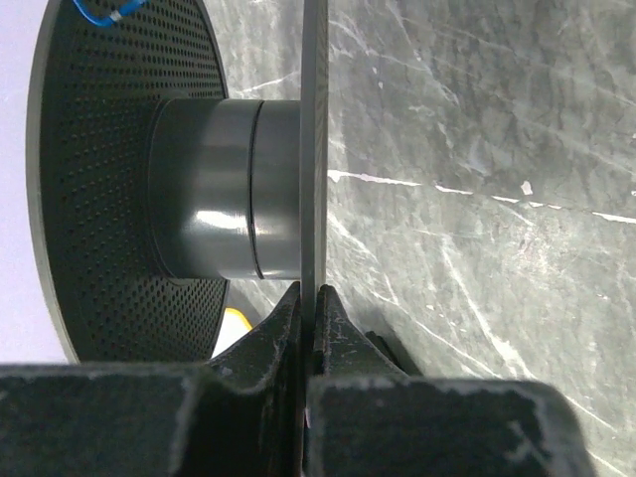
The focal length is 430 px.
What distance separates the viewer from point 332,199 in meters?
0.38

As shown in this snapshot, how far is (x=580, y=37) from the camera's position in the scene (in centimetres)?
20.4

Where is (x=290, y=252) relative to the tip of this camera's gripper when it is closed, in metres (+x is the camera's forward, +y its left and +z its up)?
(0.009, 0.009, 0.013)

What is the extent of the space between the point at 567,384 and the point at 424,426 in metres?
0.30

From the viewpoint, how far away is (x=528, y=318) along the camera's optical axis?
28.1cm

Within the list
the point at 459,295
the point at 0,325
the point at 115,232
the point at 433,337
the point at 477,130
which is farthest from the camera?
the point at 0,325

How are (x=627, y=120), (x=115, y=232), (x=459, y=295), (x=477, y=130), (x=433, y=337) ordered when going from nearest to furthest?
(x=115, y=232) → (x=627, y=120) → (x=477, y=130) → (x=459, y=295) → (x=433, y=337)

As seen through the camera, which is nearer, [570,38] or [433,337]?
[570,38]

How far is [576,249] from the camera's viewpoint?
24.1 cm

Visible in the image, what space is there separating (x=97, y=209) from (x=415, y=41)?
0.733ft

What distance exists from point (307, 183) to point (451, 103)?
19.6cm

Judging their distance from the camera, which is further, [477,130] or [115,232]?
[477,130]

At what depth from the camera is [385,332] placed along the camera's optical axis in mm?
394

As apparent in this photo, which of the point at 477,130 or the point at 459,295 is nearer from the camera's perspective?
the point at 477,130

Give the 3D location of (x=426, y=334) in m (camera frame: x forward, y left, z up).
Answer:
(0.356, -0.091, -0.080)

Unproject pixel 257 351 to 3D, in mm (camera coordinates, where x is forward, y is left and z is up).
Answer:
(88, 12, -23)

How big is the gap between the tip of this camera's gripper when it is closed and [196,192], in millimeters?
54

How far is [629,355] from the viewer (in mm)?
241

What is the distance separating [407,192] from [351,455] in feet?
0.97

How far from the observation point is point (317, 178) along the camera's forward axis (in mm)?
110

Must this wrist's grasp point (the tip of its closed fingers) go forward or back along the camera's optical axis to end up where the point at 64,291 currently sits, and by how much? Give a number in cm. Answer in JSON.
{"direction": "back", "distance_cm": 3.8}

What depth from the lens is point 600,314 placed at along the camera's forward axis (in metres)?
0.24

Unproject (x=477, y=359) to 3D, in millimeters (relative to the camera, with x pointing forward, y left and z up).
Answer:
(325, -123, -93)

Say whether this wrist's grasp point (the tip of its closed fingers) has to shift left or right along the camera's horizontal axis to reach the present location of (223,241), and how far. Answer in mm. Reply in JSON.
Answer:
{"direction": "left", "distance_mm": 34}

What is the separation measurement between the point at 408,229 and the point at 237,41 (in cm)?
23.7

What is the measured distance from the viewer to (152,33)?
0.493ft

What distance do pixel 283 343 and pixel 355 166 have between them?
0.27 metres
